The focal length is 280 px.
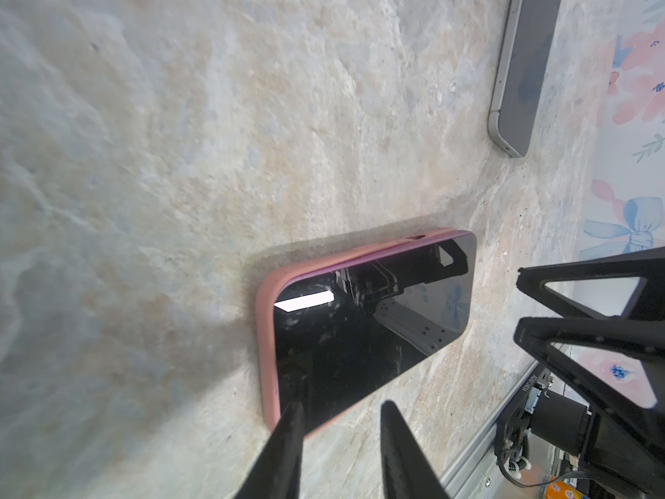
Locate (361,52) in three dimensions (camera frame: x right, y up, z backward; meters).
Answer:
(0.013, 0.082, -0.126)

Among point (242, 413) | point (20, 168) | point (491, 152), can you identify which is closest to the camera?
point (20, 168)

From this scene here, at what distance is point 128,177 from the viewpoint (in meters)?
0.081

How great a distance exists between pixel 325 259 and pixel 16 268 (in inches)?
3.49

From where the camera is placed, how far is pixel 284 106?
0.107m

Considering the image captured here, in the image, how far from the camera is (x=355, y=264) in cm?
12.3

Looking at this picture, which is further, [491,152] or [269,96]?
[491,152]

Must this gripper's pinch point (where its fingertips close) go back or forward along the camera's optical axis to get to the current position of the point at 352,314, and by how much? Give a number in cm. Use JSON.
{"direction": "forward", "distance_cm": 3.3}

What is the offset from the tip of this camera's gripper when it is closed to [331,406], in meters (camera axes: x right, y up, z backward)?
(-0.002, -0.015, -0.034)

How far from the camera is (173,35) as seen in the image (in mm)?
83

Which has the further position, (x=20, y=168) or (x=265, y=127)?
(x=265, y=127)

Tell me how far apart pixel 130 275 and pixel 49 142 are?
0.117 ft

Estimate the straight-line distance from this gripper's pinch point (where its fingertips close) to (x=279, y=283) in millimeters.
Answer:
48

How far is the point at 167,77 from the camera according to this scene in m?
0.084

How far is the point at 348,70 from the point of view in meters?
0.123

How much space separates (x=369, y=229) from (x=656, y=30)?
68.3 centimetres

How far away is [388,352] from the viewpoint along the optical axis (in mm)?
148

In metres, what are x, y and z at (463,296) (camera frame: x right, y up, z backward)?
(0.089, -0.030, -0.185)

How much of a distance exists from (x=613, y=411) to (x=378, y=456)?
12.9cm

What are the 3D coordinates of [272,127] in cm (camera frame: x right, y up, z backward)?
(-2.2, 4.2, -10.5)

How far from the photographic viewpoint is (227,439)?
0.111m

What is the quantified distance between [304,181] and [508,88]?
0.188 m

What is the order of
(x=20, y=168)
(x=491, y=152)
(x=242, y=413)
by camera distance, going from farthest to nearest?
1. (x=491, y=152)
2. (x=242, y=413)
3. (x=20, y=168)

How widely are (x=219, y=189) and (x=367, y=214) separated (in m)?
0.073

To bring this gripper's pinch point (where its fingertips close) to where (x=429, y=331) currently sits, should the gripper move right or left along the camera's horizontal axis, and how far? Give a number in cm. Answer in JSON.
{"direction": "right", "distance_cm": 5.8}

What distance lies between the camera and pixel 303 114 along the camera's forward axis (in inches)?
4.43

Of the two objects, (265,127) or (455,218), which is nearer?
(265,127)
